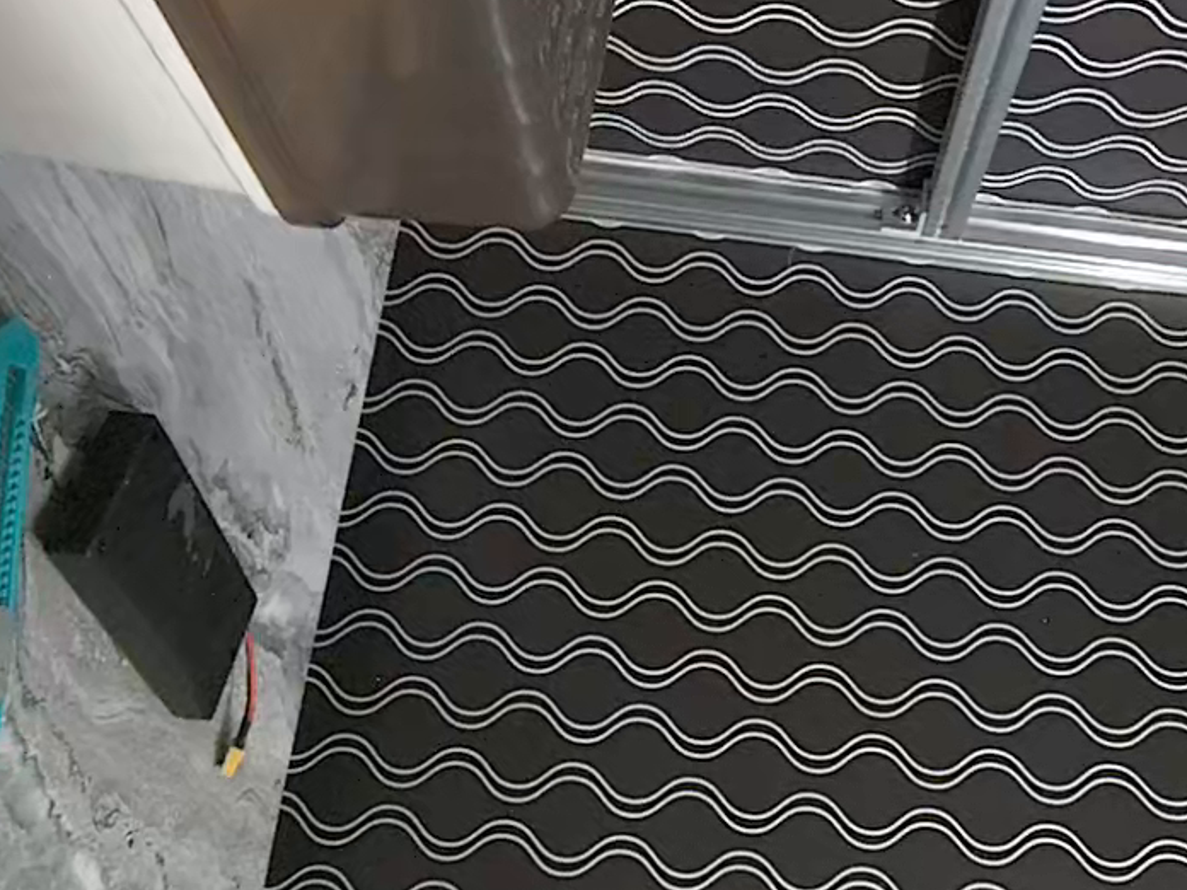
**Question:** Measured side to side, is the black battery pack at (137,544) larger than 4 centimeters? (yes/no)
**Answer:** yes

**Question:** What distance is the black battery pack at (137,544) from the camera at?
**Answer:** approx. 0.477 meters

